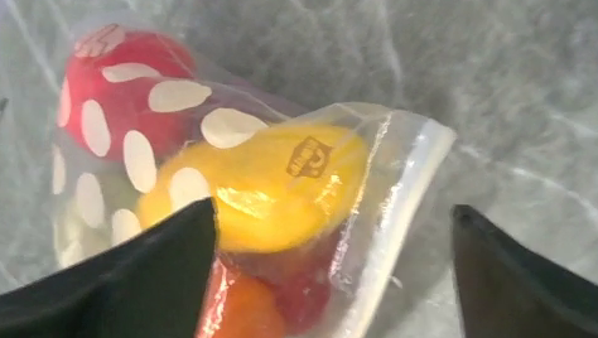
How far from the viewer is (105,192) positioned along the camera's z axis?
28.2 centimetres

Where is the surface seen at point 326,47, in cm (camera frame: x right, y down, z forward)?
(1.7, -7.5, 33.5)

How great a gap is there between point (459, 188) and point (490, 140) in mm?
32

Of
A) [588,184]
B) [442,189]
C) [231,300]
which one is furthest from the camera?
[442,189]

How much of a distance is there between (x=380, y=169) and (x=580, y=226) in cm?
13.5

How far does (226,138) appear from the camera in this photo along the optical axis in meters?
0.227

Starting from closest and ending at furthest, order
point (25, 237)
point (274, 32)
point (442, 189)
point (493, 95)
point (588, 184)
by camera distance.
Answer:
point (588, 184)
point (493, 95)
point (442, 189)
point (274, 32)
point (25, 237)

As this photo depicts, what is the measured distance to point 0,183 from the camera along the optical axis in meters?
0.545

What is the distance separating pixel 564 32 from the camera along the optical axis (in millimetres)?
259

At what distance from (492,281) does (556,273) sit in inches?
0.49

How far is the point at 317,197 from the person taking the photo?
0.200 meters

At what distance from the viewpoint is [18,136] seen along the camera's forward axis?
522mm

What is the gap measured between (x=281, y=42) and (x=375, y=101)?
0.251ft

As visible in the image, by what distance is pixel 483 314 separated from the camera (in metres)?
0.108

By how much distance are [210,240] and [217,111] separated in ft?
0.345

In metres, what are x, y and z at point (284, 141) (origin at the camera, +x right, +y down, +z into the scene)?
(-0.005, -0.010, 0.210)

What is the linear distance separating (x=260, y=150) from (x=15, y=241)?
0.418 metres

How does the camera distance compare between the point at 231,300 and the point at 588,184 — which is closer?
the point at 231,300

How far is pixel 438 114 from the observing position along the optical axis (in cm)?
30.0

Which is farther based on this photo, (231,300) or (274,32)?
(274,32)

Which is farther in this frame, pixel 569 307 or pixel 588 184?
pixel 588 184

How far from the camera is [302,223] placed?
204mm

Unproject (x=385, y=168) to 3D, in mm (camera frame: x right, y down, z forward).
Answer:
(31, 0, 195)
